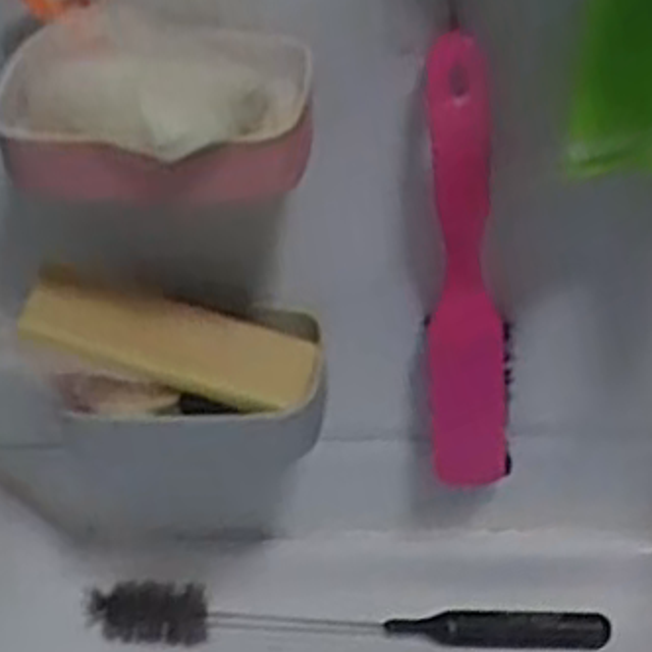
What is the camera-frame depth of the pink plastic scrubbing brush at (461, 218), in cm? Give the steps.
Edge pixels: (464, 30), (467, 486)
Real size across the view ≈ 22.4 cm
Apparent size = √((467 − 464)² + (486 − 30)²) = 456 px
Focal length ≈ 1200 px
Distance from the camera = focal length × real size ÷ apparent size = 1200 × 22.4 ÷ 456 = 58.9 cm
